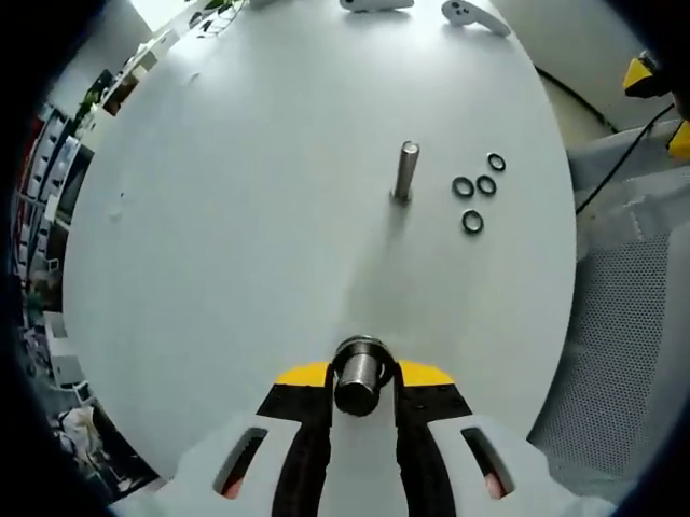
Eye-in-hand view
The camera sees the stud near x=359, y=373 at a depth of 92 millimetres.
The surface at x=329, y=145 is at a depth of 173 millimetres.
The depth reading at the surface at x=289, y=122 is 181 millimetres.
